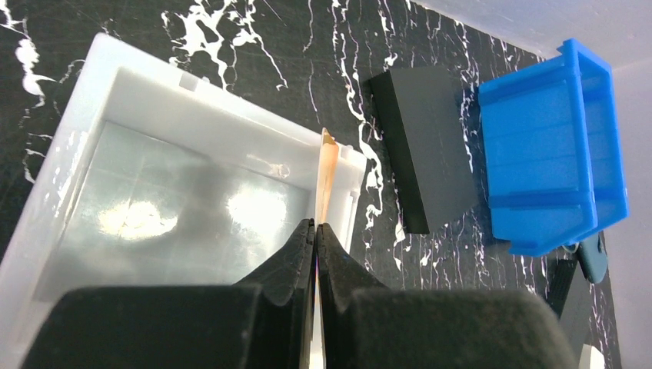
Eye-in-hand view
Question: From where this photo was taken, how far away is the spot at <230, 91>?
A. 236 mm
B. 574 mm
C. 897 mm
D. 368 mm
Answer: A. 236 mm

Question: Distance from the spot at <97, 152> to the spot at <178, 129>?
A. 68 mm
B. 46 mm
C. 99 mm
D. 145 mm
Answer: B. 46 mm

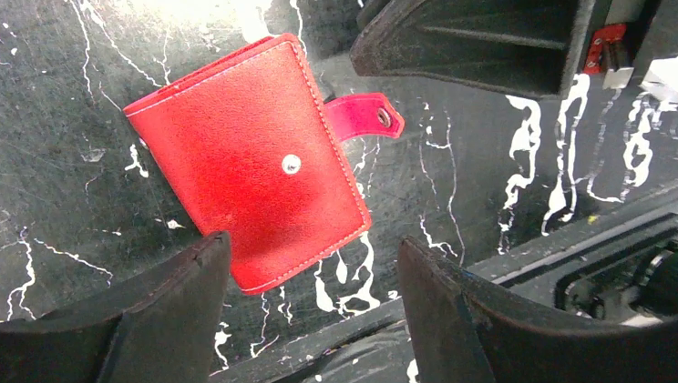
Question: From where this photo was taken, how far away is the spot at <640, 5>?
A. 315 mm
B. 524 mm
C. 190 mm
D. 114 mm
Answer: D. 114 mm

Question: Distance from the spot at <206, 250> to the spot at <237, 357>?
A. 73 mm
B. 236 mm
C. 422 mm
D. 132 mm
Answer: D. 132 mm

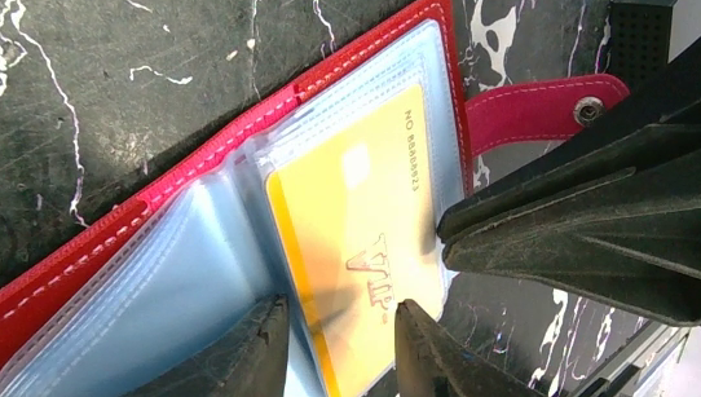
Question: From where this photo was taken, how far away is the spot at <439, 190>?
A. 172 mm
B. 109 mm
Answer: A. 172 mm

Question: Distance from the spot at <439, 190> to the spot at <161, 38>?
A. 164 mm
B. 94 mm
Answer: B. 94 mm

